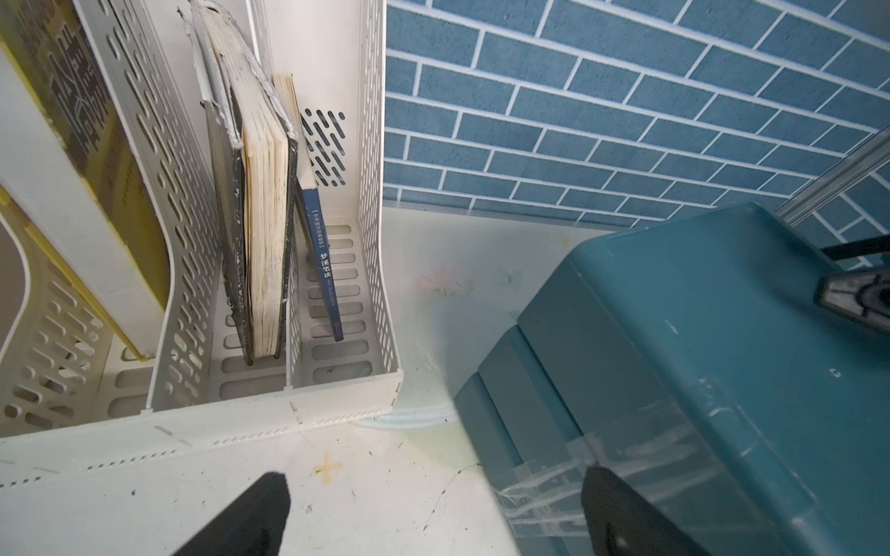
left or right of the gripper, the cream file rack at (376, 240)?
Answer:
left
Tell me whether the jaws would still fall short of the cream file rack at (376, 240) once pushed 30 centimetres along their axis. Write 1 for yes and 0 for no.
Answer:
0
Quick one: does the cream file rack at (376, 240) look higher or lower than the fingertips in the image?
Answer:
higher
